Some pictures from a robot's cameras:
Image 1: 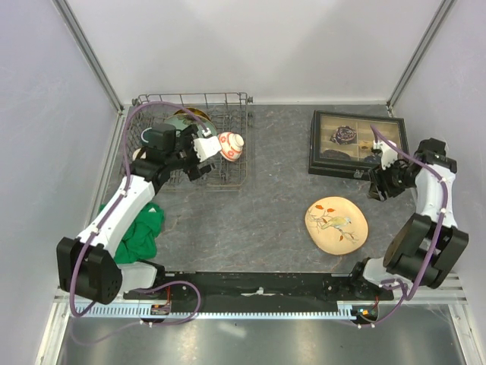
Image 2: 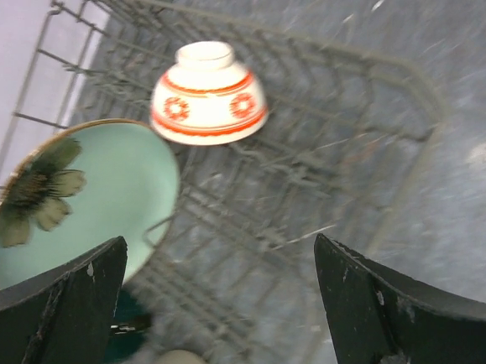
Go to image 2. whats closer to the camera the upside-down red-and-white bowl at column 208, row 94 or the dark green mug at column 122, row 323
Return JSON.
{"value": "upside-down red-and-white bowl"}

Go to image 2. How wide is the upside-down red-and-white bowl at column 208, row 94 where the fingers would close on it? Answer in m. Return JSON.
{"value_m": 0.10}

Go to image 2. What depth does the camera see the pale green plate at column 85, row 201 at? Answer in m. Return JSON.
{"value_m": 0.30}

